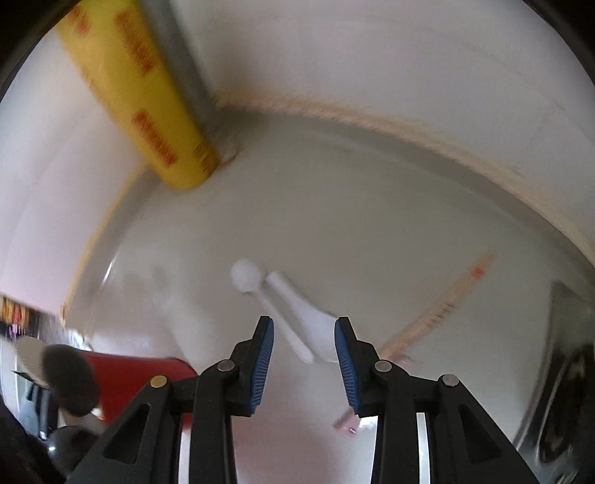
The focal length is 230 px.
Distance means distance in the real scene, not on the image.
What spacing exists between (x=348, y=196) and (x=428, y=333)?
168mm

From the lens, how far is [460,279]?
0.641ft

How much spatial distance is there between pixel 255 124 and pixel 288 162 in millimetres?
118

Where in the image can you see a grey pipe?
(186, 66)

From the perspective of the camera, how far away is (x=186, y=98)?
8.17 inches

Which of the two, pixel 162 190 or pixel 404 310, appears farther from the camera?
pixel 162 190

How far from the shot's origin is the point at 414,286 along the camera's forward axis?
0.661ft

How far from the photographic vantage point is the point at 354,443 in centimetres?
15.3

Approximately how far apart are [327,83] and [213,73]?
21.0 centimetres

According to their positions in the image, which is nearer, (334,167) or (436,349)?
(436,349)

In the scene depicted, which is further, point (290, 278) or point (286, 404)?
point (290, 278)

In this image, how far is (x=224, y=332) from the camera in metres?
0.208

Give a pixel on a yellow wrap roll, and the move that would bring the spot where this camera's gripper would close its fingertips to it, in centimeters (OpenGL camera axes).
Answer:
(149, 93), offset (-16.9, 22.0, -3.1)

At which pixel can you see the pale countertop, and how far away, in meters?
(372,224), 0.232 meters

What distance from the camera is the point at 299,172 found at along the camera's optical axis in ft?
0.889

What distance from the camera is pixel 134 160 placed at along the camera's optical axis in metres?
0.262

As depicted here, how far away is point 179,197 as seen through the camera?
0.933 feet

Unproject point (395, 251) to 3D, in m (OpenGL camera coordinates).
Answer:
(0.095, 0.007, -0.217)

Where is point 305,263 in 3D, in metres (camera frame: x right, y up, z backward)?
(0.005, -0.004, -0.225)

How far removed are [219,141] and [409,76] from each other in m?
0.272
